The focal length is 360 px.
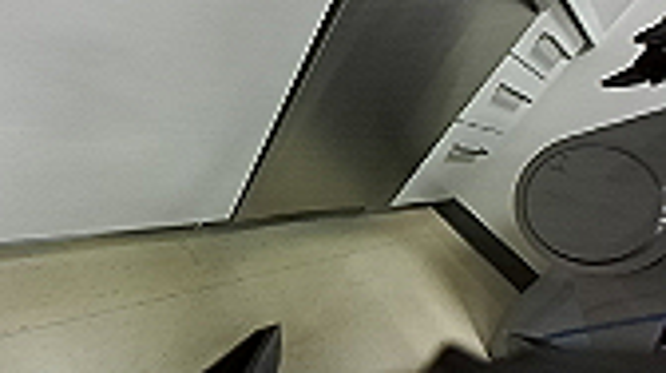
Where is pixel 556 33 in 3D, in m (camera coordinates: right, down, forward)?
(0.696, -0.477, 1.121)

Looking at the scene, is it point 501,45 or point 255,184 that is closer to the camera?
point 255,184

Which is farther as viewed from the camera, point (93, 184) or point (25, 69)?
point (93, 184)

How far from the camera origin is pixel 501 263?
1.56 m

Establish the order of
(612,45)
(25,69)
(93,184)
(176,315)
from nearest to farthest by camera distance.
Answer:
(25,69) → (93,184) → (176,315) → (612,45)

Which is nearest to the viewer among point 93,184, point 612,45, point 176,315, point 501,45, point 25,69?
point 25,69

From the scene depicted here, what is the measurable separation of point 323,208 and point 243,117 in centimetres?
46.5

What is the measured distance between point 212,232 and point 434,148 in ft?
2.42

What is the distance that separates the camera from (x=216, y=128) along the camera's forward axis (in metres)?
0.62

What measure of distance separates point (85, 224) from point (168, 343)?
26.1 centimetres

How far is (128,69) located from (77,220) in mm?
295

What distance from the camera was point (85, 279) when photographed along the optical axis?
68.2 cm

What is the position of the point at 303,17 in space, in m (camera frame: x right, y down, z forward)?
(-0.046, -0.266, 0.567)

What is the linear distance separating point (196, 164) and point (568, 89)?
1.39 meters

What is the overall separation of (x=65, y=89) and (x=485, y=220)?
1567mm

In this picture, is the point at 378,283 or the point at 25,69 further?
the point at 378,283

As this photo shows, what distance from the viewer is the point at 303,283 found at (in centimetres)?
93.5

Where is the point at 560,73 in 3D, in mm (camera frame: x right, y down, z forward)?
(873, -437, 1383)

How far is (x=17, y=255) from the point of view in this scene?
658 millimetres

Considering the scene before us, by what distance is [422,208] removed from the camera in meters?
1.71

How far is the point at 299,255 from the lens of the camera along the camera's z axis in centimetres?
101.0

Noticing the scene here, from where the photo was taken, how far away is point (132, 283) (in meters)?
0.72

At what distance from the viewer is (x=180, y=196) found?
2.285ft
